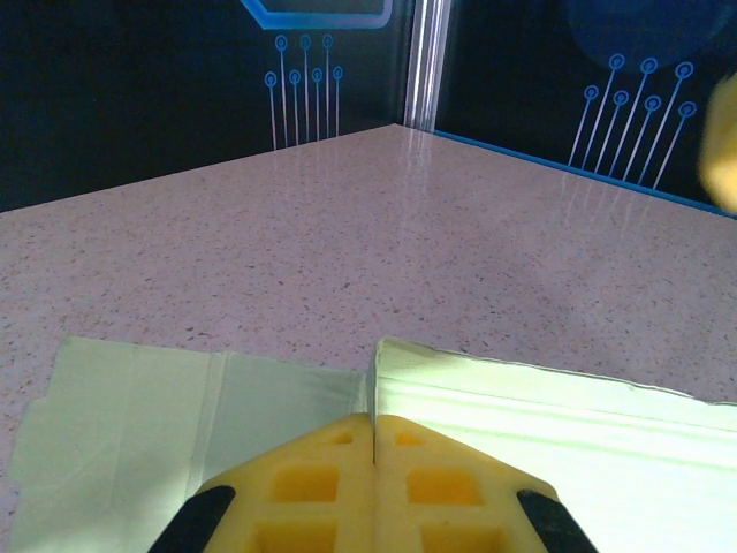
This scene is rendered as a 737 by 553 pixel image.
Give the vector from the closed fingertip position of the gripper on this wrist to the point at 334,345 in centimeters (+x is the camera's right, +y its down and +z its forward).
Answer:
(-2.1, 0.7, 17.5)

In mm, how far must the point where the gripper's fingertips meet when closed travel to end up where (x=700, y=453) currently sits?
114

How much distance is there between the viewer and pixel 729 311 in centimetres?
32.2

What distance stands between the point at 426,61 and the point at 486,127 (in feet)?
0.450

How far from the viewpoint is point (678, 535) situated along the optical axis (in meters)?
0.129

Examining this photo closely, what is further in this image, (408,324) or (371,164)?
(371,164)

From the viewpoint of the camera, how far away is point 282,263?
1.125 feet

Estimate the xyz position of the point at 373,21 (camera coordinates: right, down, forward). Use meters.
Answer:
(0.007, -0.351, 0.614)

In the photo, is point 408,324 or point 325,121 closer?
point 408,324

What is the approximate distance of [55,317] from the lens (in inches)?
10.74

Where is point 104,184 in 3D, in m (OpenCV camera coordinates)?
(-0.261, -0.090, 0.440)

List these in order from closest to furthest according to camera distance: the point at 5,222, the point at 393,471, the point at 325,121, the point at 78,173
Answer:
1. the point at 393,471
2. the point at 5,222
3. the point at 78,173
4. the point at 325,121

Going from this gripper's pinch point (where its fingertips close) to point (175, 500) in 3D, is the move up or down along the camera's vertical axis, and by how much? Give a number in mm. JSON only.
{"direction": "down", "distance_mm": 29}

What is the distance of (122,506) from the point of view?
0.408ft

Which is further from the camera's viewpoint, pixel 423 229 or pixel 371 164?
pixel 371 164

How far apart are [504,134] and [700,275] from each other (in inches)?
15.10

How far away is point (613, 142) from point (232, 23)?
48.5 cm

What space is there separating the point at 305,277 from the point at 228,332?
77 mm

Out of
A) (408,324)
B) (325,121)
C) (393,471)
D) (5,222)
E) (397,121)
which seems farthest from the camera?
(397,121)

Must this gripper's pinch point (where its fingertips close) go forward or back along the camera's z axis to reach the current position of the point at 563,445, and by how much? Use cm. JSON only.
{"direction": "forward", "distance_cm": 3.1}

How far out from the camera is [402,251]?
37.0 cm

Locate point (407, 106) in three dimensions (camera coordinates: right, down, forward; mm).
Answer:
(63, -276, 729)

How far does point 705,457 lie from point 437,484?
0.118m

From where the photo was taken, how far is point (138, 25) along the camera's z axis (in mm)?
410

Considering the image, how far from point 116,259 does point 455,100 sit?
0.564 metres

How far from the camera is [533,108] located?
0.632 meters

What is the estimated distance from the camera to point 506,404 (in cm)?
11.6
